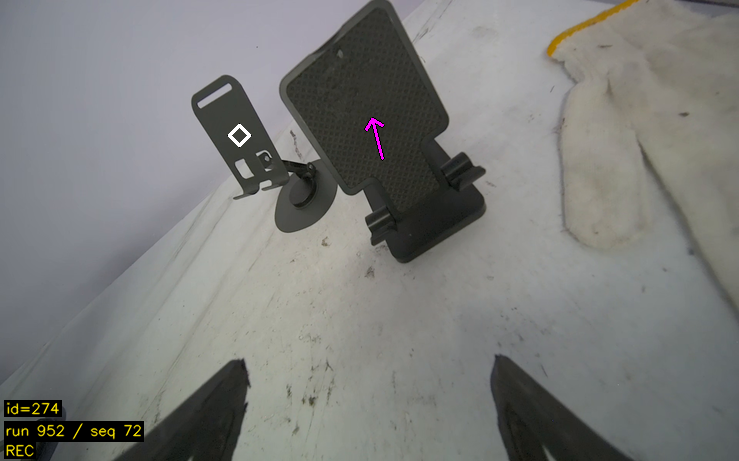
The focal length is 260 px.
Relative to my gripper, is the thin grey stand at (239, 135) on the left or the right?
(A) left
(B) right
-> (A) left
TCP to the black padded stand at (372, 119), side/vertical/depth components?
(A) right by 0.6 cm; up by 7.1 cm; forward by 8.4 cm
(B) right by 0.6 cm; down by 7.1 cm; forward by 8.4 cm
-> (A) right by 0.6 cm; up by 7.1 cm; forward by 8.4 cm
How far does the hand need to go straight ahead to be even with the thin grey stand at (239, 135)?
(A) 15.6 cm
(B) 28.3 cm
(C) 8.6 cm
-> (A) 15.6 cm
